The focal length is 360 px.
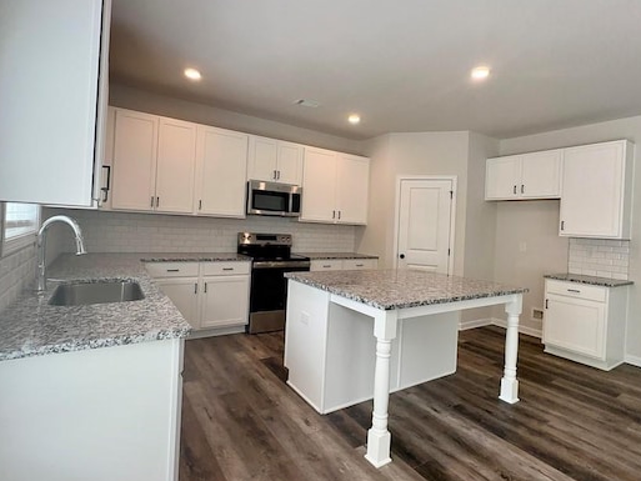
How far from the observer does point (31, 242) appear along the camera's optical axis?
2139 millimetres

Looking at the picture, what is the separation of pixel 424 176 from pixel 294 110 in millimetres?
1878

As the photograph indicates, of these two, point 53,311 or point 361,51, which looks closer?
point 53,311

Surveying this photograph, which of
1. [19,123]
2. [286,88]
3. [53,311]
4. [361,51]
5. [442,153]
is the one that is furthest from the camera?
[442,153]

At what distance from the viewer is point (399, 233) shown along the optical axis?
4.90 meters

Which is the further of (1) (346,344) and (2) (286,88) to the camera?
(2) (286,88)

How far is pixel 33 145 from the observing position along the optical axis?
3.94ft

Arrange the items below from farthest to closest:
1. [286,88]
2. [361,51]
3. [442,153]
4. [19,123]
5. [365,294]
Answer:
[442,153], [286,88], [361,51], [365,294], [19,123]

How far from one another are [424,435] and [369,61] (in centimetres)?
275

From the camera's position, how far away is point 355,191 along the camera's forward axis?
5.19 meters

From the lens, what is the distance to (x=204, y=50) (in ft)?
9.57

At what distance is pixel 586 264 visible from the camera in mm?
3998

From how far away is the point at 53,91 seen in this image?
4.00 feet

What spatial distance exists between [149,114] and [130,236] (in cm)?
131

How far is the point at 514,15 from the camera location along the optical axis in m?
2.16

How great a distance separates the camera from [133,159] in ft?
12.2

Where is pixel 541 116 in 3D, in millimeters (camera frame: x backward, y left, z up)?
(-3869, -2418, 1339)

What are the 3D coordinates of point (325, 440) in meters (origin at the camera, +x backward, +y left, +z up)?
(-2.12, -0.04, -1.22)

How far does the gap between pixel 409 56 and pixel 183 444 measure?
3032 mm

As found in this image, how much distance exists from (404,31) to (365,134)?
2.70m

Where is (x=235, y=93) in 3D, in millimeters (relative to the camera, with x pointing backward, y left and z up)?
(-3802, 854, 1496)

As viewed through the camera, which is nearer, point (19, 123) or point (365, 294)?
point (19, 123)

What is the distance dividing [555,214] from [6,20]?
5.03 m
